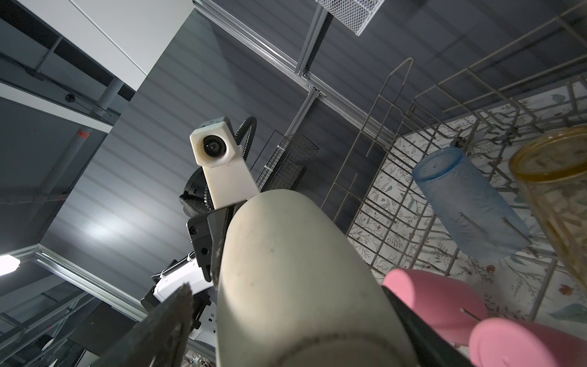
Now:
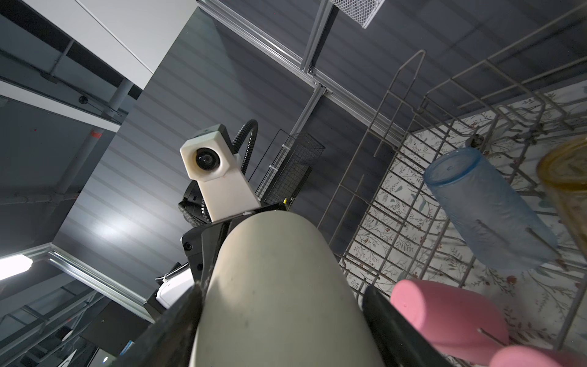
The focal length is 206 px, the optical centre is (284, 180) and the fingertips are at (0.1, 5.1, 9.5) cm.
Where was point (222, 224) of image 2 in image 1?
[227, 208]
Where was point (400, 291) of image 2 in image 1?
[392, 279]
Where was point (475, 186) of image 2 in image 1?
[458, 181]
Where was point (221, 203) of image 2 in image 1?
[225, 190]
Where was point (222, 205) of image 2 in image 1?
[226, 192]
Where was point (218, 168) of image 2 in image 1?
[224, 155]
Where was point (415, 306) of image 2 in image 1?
[405, 292]
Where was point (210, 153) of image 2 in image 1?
[217, 141]
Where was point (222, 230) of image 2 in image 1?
[227, 212]
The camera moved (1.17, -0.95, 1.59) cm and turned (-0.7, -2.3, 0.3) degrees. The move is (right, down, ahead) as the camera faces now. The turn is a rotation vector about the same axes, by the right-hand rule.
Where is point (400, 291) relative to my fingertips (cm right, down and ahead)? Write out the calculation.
Match in image 1: (392, 279)
Lens distortion: small, but non-square pixels can throw off triangulation
Depth by eye ≈ 27.2 cm
Right of the camera ≈ 15.4 cm
Down from the camera ≈ 13.8 cm
From the fingertips = (right, down, depth) − fingertips = (15.4, 13.8, 27.2) − (0.1, 5.1, 9.5) = (15.3, 8.7, 17.7) cm
Between the fingers? no
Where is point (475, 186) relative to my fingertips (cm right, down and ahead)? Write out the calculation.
Match in image 1: (458, 181)
Lens distortion: small
Without the rotation = (458, 181) rotated by (0.7, 2.3, -0.3) degrees = (473, 178)
Parallax in y = 178 − 186 = -8 px, too small to triangulate
Depth by eye ≈ 23.9 cm
Right of the camera ≈ 22.4 cm
Down from the camera ≈ 0.7 cm
From the fingertips = (right, down, depth) − fingertips = (22.4, 0.7, 23.9) − (0.1, 5.1, 9.5) = (22.3, -4.4, 14.4) cm
Between the fingers? no
